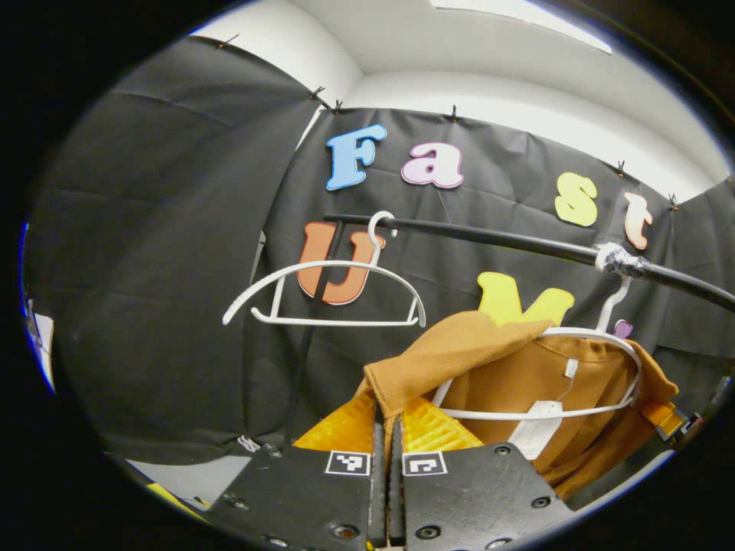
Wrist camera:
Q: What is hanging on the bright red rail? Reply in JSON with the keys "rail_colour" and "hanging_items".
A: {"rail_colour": "black, not bright red", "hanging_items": ["an empty white hanger", "a white hanger with a brown garment"]}
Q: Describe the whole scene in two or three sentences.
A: A gripper with black plates and orange parts is holding the edge of a brown garment that hangs on a white hanger. A second, empty white hanger hangs from the same dark rail. Behind them, black cloth covers the walls and is decorated with large colourful letters.
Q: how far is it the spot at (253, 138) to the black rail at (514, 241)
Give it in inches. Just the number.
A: 39.9
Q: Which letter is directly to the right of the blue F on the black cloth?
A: The pink letter a
